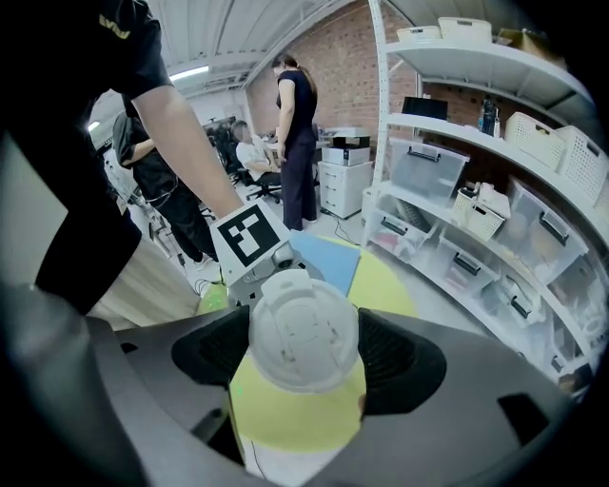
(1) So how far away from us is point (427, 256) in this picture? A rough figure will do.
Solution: approximately 0.85 m
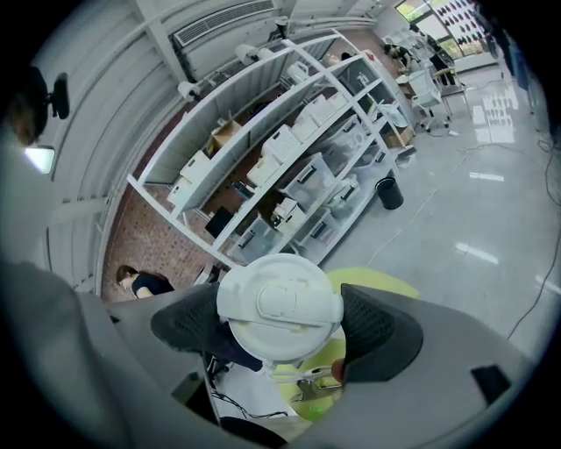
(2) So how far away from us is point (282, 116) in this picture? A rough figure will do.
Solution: approximately 1.41 m
